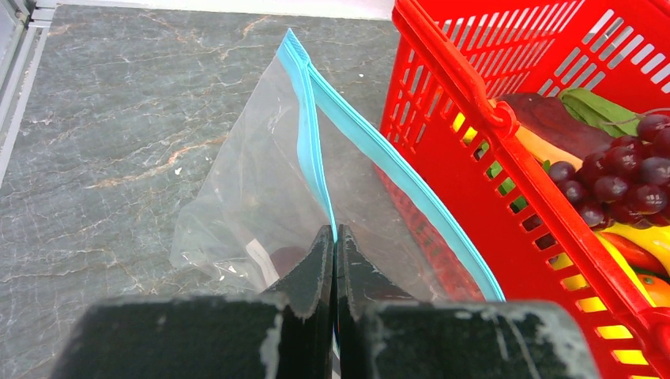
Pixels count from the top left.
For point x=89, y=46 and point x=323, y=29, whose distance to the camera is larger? Of point x=89, y=46 and point x=323, y=29, the camera is farther from point x=323, y=29.
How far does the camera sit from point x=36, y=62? The image puts point x=36, y=62 at a depth of 18.4 in.
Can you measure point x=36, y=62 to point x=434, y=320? The distance from point x=36, y=62 to point x=434, y=320 is 25.1 in.
